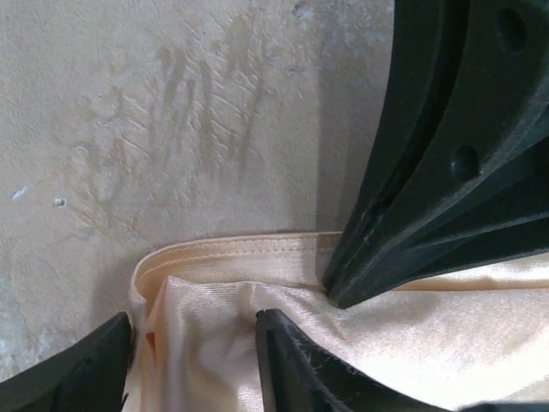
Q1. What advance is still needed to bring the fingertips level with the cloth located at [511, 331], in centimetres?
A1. About 1.1 centimetres.

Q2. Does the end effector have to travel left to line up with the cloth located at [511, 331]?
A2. No.

